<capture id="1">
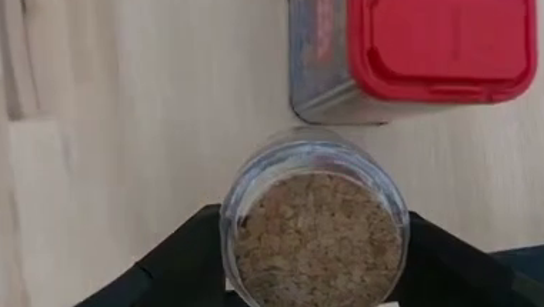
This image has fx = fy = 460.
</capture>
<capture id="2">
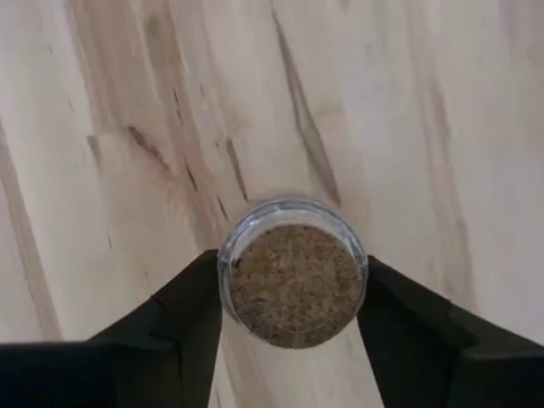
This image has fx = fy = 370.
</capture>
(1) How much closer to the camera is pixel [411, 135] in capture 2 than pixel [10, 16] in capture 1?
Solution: 0.124 m
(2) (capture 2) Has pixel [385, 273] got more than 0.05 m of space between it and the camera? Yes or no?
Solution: Yes
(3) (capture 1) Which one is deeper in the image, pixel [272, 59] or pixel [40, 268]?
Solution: Pixel [40, 268]
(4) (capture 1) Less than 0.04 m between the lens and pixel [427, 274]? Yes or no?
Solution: No
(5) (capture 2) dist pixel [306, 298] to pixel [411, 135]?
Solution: 0.123 m
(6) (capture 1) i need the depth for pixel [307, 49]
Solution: 0.153 m
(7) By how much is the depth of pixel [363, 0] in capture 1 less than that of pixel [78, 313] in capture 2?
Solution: 0.092 m
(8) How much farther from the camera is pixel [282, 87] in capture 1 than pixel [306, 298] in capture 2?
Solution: 0.095 m
